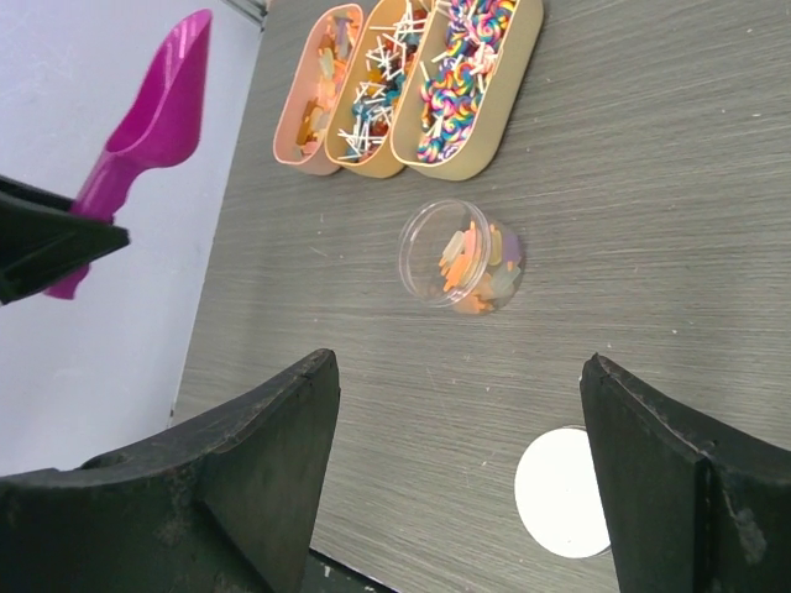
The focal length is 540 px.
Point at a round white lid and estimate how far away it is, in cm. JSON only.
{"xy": [558, 491], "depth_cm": 35.6}
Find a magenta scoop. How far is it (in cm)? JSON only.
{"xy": [153, 141], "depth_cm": 36.0}
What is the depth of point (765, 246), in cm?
32.2
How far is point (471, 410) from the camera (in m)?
0.425
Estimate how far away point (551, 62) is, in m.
0.453
